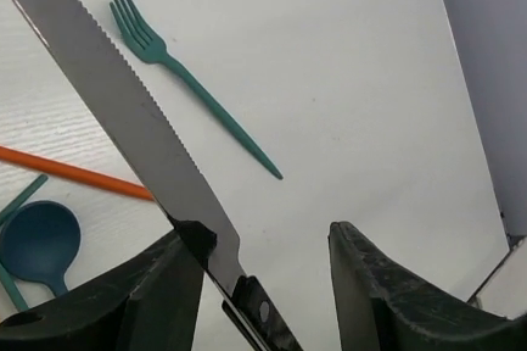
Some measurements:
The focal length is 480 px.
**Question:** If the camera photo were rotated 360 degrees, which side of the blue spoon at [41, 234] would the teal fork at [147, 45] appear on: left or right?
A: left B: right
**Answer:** B: right

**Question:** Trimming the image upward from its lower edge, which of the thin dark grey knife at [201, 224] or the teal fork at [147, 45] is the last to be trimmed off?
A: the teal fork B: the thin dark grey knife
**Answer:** A: the teal fork

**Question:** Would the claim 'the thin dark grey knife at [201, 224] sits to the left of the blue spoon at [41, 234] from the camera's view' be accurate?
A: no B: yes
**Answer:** A: no

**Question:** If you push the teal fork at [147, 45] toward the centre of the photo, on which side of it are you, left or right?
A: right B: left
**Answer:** B: left

